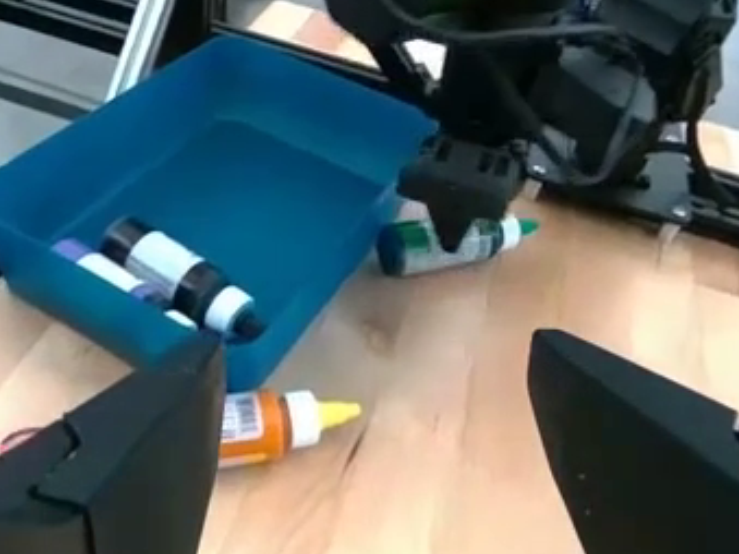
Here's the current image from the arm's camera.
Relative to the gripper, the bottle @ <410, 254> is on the right.
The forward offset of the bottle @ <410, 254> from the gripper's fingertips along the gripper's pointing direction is 0.32m.
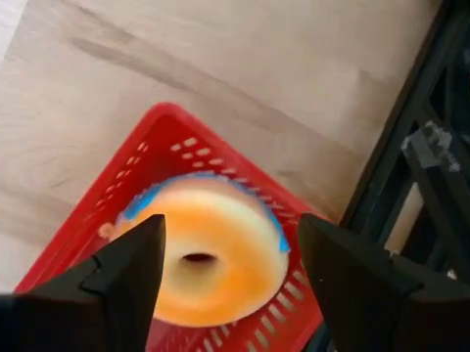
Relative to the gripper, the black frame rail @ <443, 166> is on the right.
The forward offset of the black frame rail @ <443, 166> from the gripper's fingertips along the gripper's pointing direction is 0.05m.
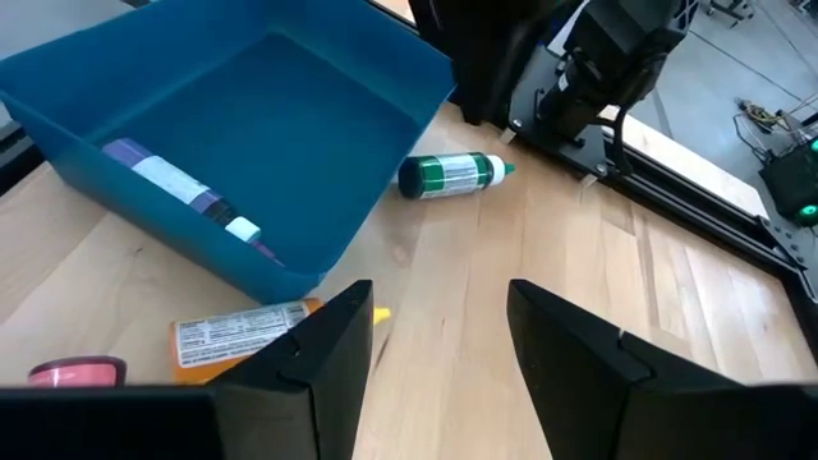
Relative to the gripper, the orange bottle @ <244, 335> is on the left.
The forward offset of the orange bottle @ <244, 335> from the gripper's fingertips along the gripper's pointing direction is 0.08m.
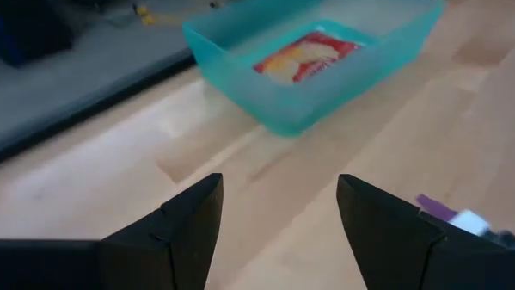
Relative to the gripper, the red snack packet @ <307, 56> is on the right.
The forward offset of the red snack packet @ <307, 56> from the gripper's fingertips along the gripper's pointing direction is 0.27m.
